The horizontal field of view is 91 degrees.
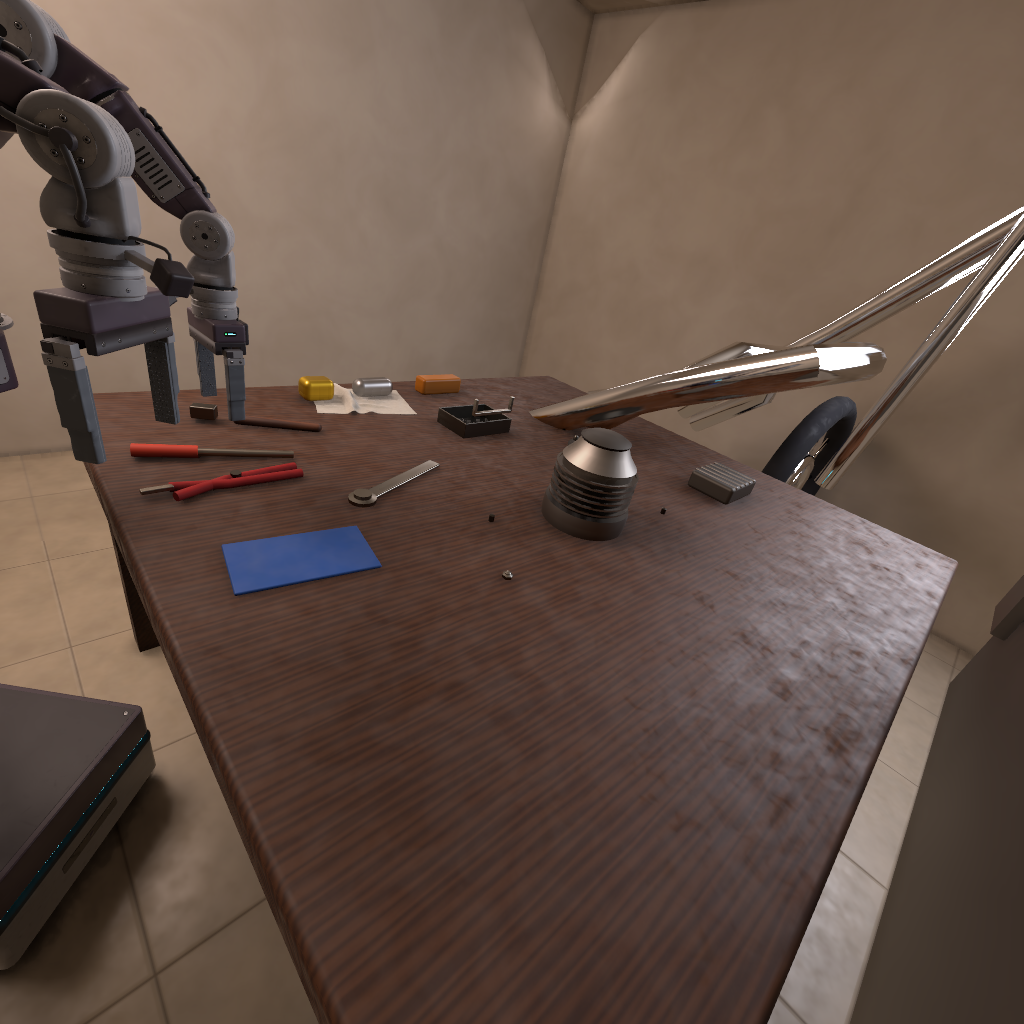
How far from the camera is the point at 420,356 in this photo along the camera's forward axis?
342.5 centimetres

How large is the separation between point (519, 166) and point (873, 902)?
3.907 meters

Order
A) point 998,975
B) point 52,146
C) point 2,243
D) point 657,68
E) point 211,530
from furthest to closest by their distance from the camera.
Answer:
point 657,68 → point 2,243 → point 211,530 → point 52,146 → point 998,975

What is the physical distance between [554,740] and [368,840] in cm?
23.8

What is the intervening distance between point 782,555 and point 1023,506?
1889 millimetres

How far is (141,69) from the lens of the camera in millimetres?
1930

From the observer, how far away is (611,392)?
147.0 centimetres

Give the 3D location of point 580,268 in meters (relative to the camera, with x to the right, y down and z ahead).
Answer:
(0.487, -1.731, 3.528)

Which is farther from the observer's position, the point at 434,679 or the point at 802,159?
the point at 802,159

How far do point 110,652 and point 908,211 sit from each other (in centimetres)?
355.9

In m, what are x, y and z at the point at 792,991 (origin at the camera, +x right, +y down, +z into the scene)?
(0.620, 1.059, 1.096)

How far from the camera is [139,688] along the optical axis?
1.398 meters

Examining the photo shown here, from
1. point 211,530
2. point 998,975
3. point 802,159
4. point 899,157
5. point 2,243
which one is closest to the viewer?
point 998,975

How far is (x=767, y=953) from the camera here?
0.464m

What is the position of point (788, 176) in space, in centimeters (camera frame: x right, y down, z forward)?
(141.4, -171.5, 253.7)

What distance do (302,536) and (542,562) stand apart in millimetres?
434

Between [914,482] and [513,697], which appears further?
[914,482]

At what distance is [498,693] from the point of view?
66.1cm

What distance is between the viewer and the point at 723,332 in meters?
2.923

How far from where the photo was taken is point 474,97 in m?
2.830

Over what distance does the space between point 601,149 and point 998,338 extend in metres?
2.467

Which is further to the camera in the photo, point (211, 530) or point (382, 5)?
point (382, 5)

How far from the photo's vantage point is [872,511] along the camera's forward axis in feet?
8.461
